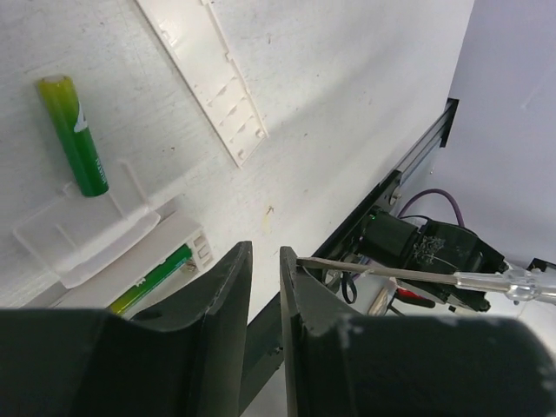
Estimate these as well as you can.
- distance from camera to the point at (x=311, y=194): 30 centimetres.
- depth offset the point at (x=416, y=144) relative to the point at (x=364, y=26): 25 centimetres.
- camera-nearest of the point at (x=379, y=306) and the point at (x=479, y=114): The point at (x=479, y=114).
